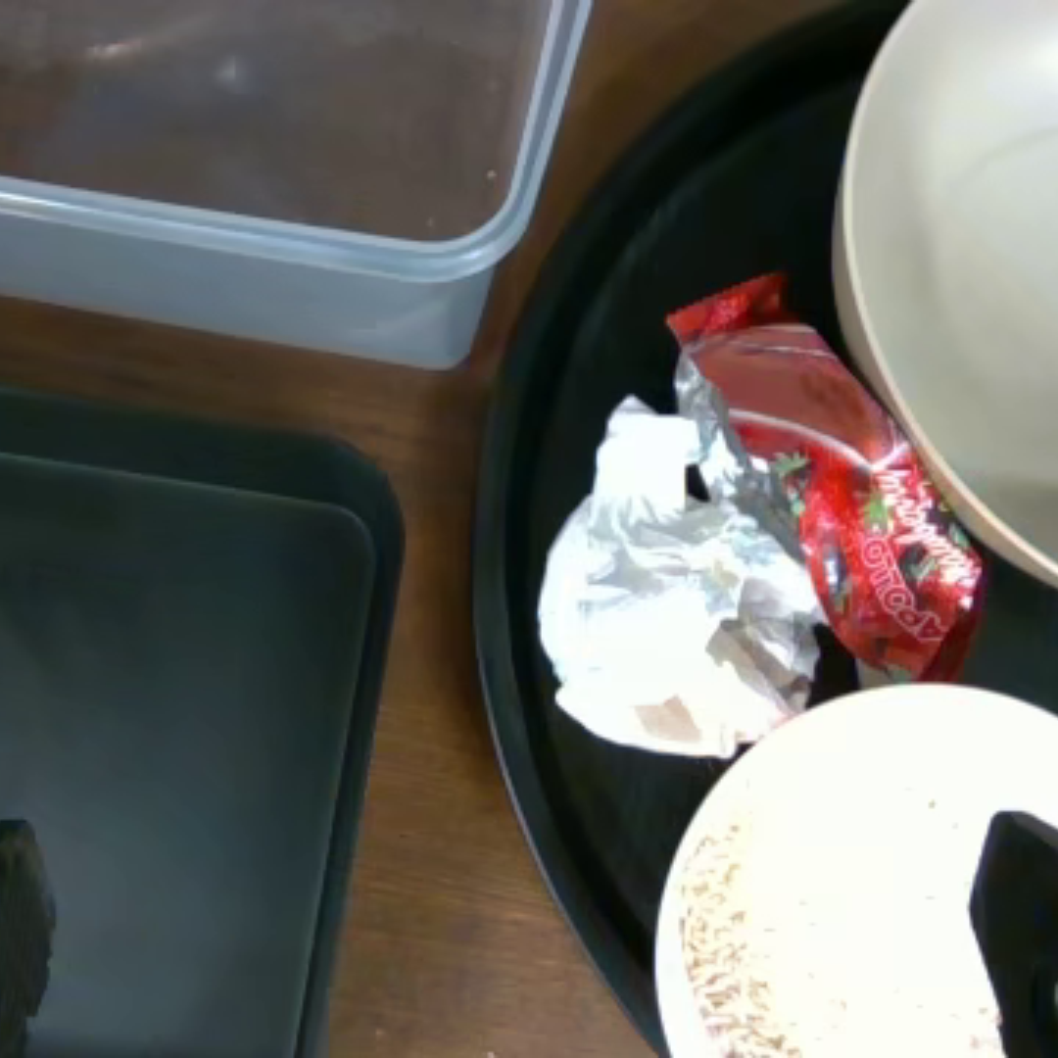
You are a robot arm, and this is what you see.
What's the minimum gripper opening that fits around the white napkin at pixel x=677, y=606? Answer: ~67 millimeters
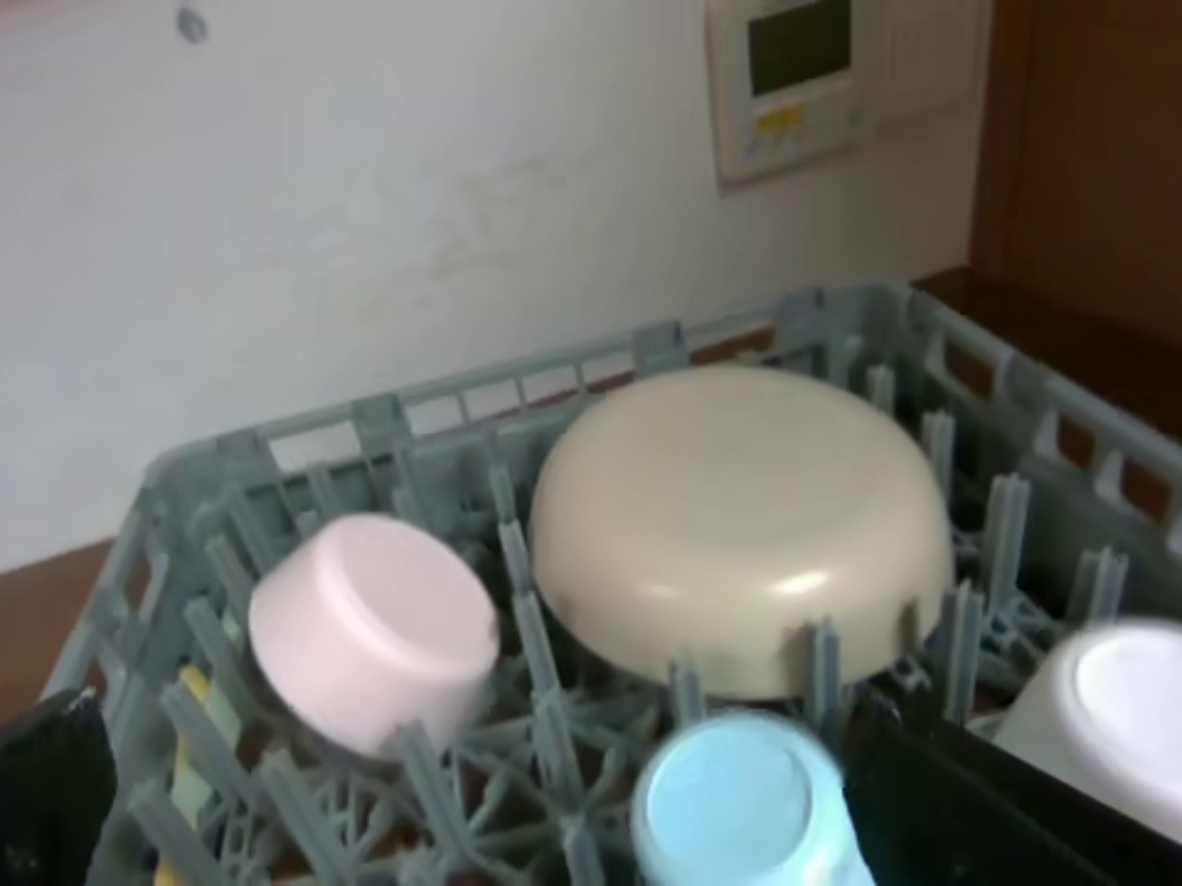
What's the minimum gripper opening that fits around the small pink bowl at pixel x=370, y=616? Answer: ~111 millimeters
